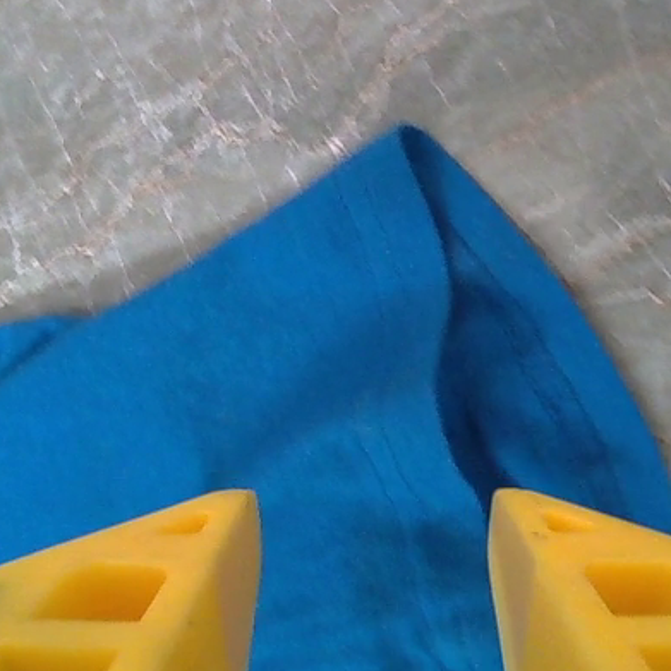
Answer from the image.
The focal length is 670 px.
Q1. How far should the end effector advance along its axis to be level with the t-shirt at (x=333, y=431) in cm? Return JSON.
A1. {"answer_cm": 5.0}

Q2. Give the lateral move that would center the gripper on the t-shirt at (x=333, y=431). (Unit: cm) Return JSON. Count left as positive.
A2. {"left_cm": 0.9}

